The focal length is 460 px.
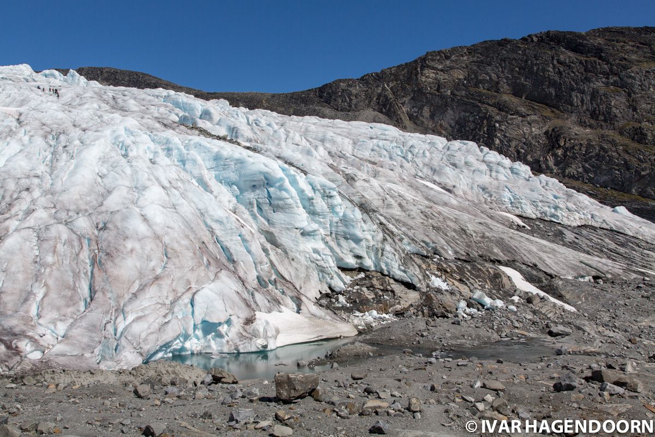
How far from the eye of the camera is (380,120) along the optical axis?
7781 cm

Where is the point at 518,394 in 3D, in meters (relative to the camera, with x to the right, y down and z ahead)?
(4.59, 4.21, 11.05)

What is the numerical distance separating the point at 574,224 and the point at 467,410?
41.0m

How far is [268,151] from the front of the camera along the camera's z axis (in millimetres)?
34469

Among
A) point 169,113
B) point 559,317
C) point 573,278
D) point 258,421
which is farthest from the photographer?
point 169,113

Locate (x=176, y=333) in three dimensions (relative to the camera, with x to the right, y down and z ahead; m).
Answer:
(-5.57, 4.24, 16.98)

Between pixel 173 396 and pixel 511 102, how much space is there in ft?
264

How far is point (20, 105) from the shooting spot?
30938 millimetres

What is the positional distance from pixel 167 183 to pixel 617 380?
20.6 m

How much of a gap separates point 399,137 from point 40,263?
45.7 meters

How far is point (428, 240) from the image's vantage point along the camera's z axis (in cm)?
3136

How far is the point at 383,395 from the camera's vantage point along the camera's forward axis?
36.2 ft

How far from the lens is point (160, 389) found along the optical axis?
12109 millimetres

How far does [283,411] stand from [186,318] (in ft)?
29.4

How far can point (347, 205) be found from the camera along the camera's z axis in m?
28.0

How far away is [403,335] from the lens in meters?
21.0

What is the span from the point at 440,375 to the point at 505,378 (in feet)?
5.93

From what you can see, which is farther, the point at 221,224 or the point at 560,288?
the point at 560,288

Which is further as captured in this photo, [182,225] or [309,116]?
[309,116]

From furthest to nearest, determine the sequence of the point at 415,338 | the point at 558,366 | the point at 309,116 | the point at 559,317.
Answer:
the point at 309,116, the point at 559,317, the point at 415,338, the point at 558,366

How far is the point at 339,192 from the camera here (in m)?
29.0

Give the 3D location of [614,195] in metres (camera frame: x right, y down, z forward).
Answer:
(38.59, -3.05, 61.88)
